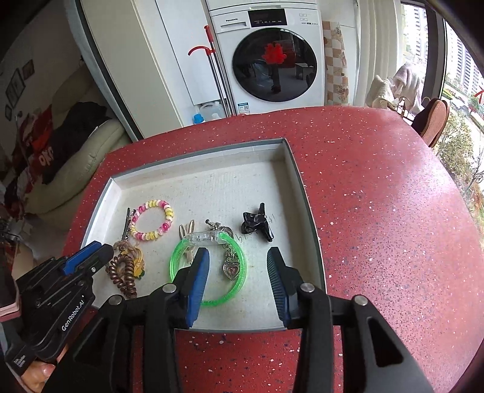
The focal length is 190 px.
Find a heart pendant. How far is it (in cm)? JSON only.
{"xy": [230, 267], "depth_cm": 17.3}
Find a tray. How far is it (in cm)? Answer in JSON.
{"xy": [220, 183], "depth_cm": 24.4}
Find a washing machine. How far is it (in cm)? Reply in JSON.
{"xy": [261, 63], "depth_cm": 82.4}
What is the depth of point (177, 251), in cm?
18.3
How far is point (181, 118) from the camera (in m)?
0.884
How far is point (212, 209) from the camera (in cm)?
22.2
